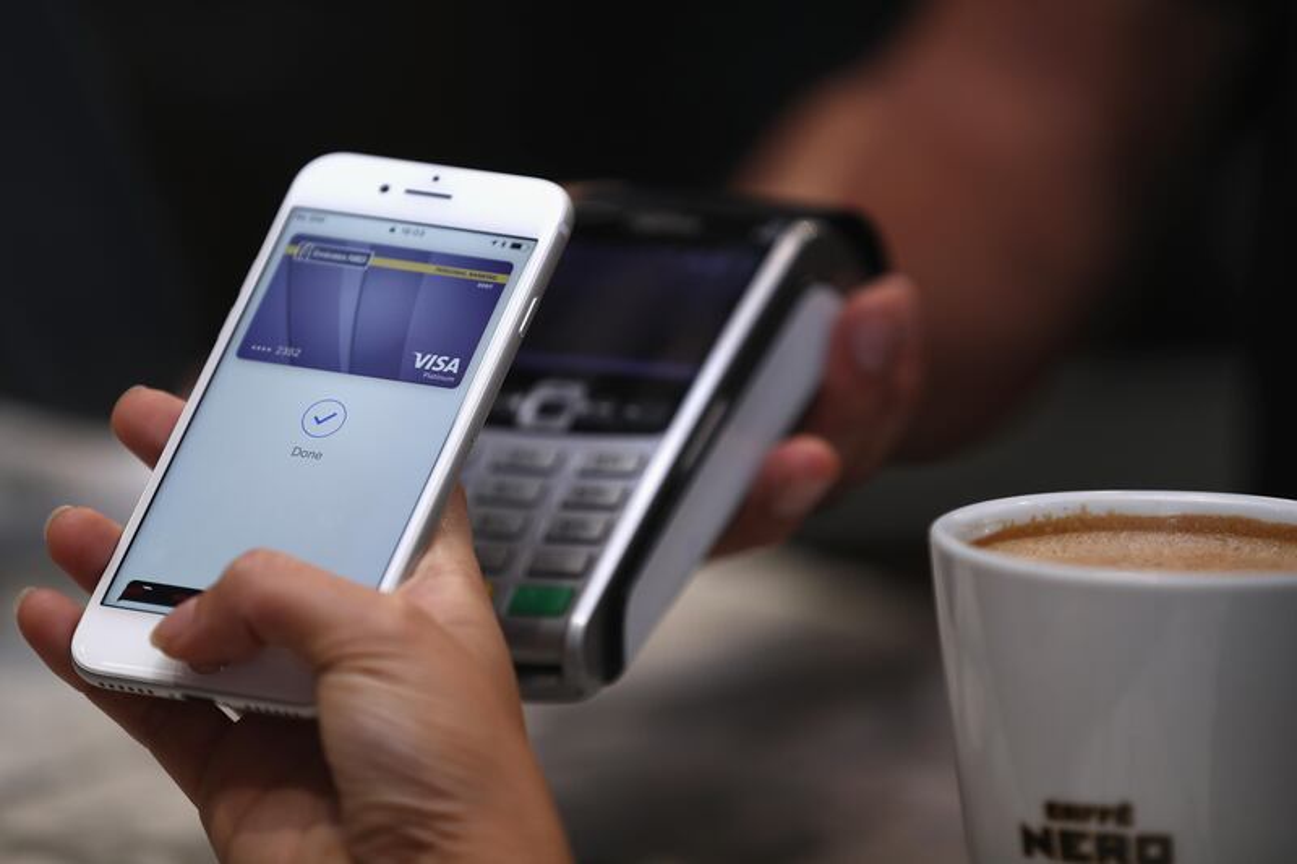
**What's the camera depth reading for the white smartphone?
Options: 1.104 metres | 0.540 metres**
0.540 metres

**What distance separates pixel x=851, y=741 from the camera?
Options: 3.219 metres | 1.114 metres | 0.656 metres | 1.894 metres**
0.656 metres

**Guess how far pixel x=388, y=389 is from the lens.
Options: 1.026 metres | 0.537 metres | 1.962 metres**
0.537 metres

**What distance is pixel x=519, y=547 from the camera at?
Options: 0.595 metres | 0.304 metres | 0.155 metres**
0.595 metres

**Tell me how far into the scene pixel x=367, y=196 sits, measured from the camera.
Options: 0.987 metres | 0.573 metres**
0.573 metres

**How far from the white smartphone at x=329, y=402 is pixel x=851, y=741?
Options: 0.346 metres | 0.199 metres | 0.114 metres**
0.199 metres

